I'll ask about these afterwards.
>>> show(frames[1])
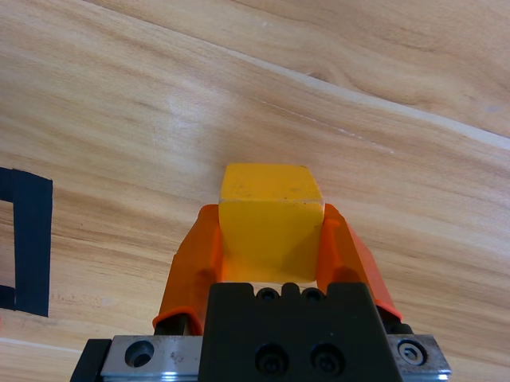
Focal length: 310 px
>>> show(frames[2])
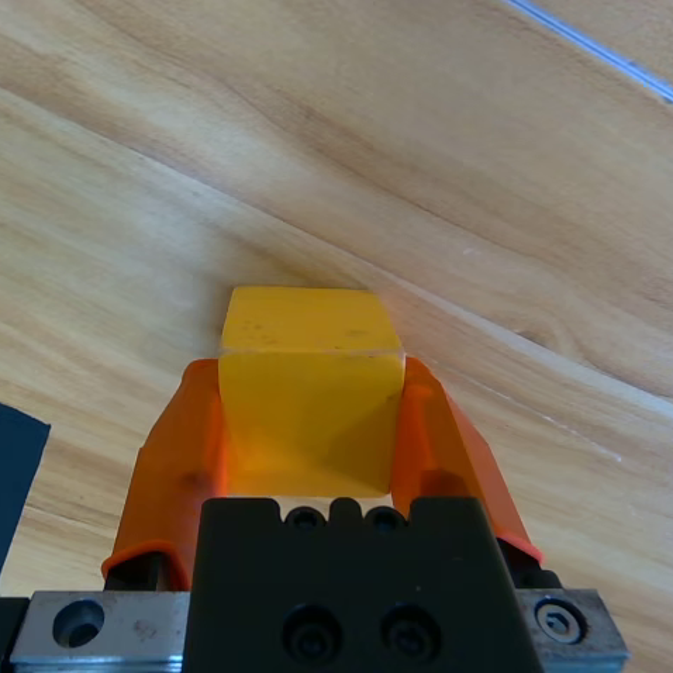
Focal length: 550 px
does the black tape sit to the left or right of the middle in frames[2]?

left

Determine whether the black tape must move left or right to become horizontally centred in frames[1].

right

